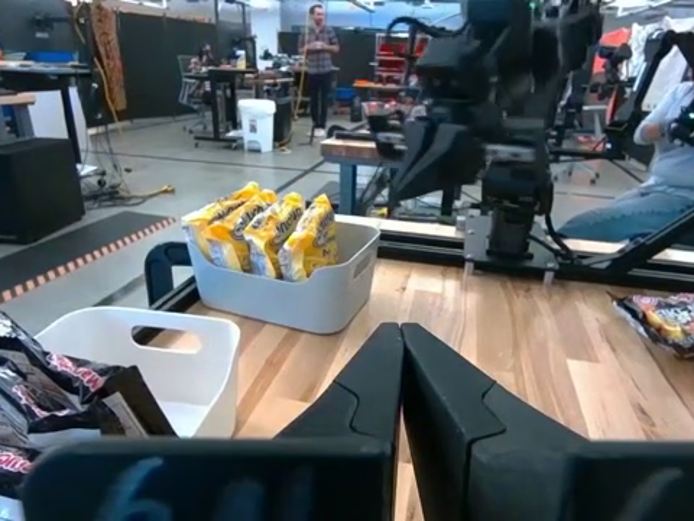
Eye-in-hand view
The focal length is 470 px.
Query: What's the straight distance from the spot at pixel [174, 210] over to the spot at pixel [509, 184] (centimetres)? Say it as you would aloud.
Result: Three hundred fifty-six centimetres
Query: What's the straight distance from the spot at pixel [460, 129] over to the spot at pixel [347, 178] (centimetres)? Say it as you would aloud.
Result: One hundred forty-six centimetres
Query: What's the straight distance from the spot at pixel [487, 265] over to the spot at pixel [187, 44] (centimetres)? Say it as you would aloud.
Result: Five hundred ninety-five centimetres
Query: Which has the larger distance to the camera, the spot at pixel [347, 178] or the spot at pixel [174, 210]?
Result: The spot at pixel [174, 210]
Query: depth from camera for the spot at pixel [362, 143]
Measure in centimetres. Say it as you would aloud.
Result: One hundred seventy-seven centimetres
Query: Find the depth of the spot at pixel [187, 44]. Measure in centimetres. Say it as you would aloud.
Result: Five hundred fifty-nine centimetres
Query: whether the spot at pixel [509, 184] is farther from the viewer than the spot at pixel [460, 129]
Result: Yes
Query: From this vantage point, how far off is the spot at pixel [487, 265] (centimetres)? Say it as you would aloud.
Result: Sixty-five centimetres
